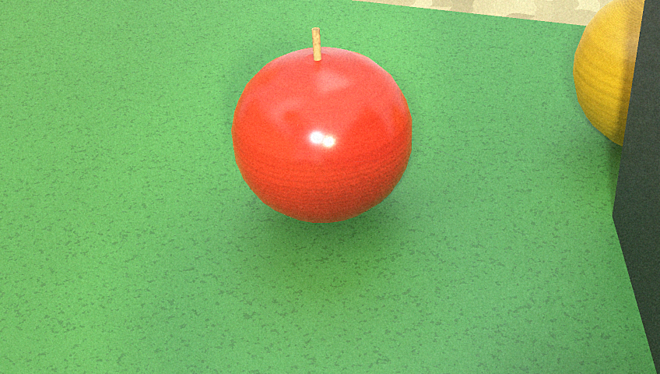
foreground pick, the spot at (x=162, y=42) vs the spot at (x=248, y=124):
spot at (x=248, y=124)
3D dist the spot at (x=162, y=42) to the spot at (x=509, y=233) (inches):
8.4
dist the spot at (x=546, y=142) to the spot at (x=640, y=41) (inches):
3.2
